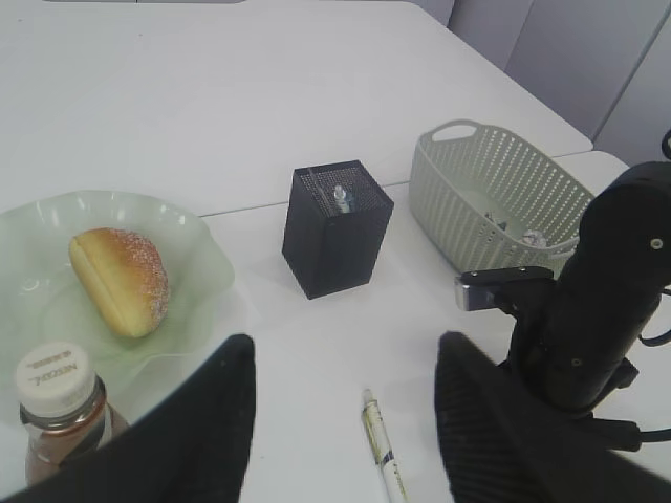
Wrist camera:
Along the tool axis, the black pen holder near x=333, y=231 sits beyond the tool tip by 0.32 m.
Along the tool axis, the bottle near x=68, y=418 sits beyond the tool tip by 0.09 m.
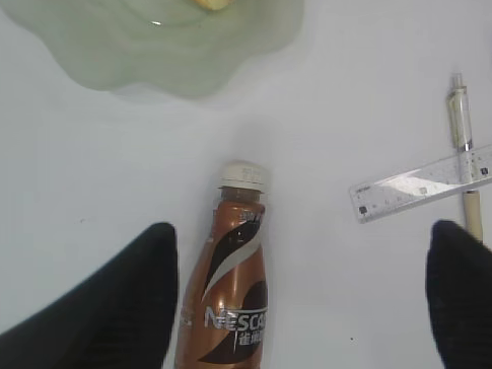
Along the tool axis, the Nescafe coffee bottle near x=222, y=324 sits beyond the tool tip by 0.15 m.
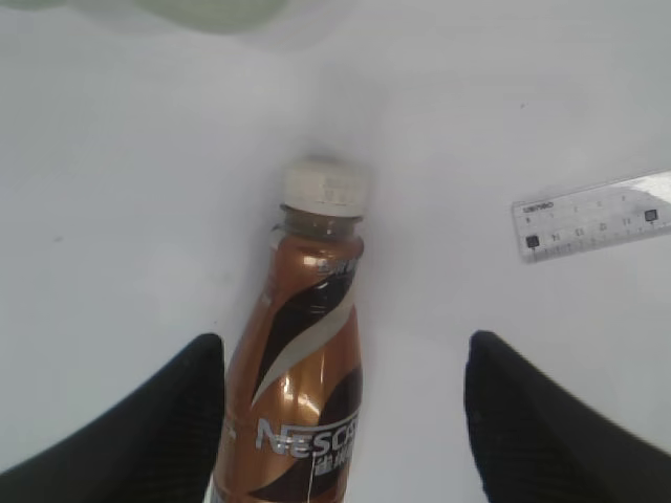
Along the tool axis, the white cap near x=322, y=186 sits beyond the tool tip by 0.08 m.
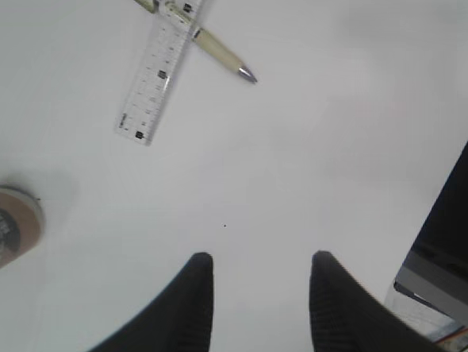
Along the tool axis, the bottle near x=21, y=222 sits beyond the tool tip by 0.15 m.
